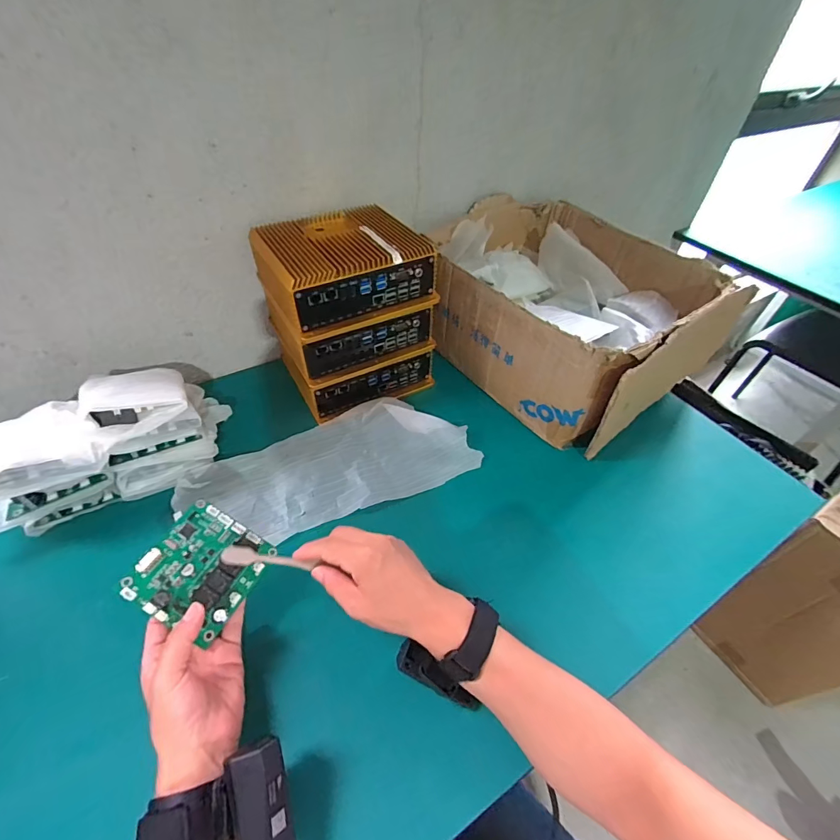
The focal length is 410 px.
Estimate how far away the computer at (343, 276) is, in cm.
52.8
